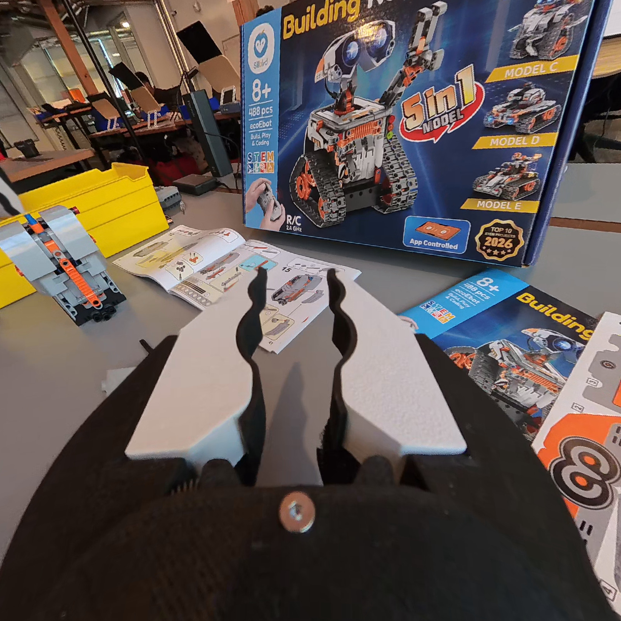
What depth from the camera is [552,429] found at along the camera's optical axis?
16.4cm

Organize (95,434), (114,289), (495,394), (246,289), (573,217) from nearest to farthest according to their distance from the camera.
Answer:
(95,434)
(246,289)
(495,394)
(573,217)
(114,289)

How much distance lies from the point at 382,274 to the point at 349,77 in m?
0.179

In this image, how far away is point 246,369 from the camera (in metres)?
0.082

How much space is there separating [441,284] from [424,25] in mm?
199

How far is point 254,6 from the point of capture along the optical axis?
9.076 ft

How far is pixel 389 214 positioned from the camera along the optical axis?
281mm

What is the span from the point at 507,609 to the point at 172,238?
52.6 centimetres

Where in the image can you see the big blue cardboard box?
(424,95)

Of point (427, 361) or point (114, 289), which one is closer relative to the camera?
point (427, 361)

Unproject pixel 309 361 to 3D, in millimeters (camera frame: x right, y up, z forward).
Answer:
(-2, -38, 236)

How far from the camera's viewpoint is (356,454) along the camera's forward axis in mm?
78

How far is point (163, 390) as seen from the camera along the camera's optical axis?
0.249 ft

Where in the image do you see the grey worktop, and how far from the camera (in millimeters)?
(33, 387), 276 millimeters

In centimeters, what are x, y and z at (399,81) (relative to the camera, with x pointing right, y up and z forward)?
(7.2, 18.7, 24.5)

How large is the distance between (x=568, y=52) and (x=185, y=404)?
11.14 inches

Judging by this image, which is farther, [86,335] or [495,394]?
[86,335]

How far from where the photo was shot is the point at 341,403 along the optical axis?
7.4 cm

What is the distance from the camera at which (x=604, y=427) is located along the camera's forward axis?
160mm
